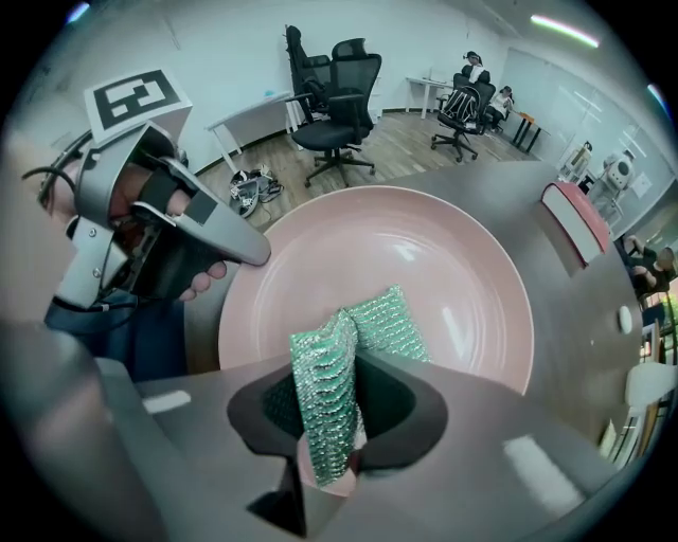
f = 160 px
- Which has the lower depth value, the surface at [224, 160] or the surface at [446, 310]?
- the surface at [446, 310]
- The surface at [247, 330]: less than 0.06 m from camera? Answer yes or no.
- no
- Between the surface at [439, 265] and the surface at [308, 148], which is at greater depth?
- the surface at [308, 148]
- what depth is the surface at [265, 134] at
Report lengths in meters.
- ~1.998 m
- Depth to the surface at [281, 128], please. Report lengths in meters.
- ~2.006 m
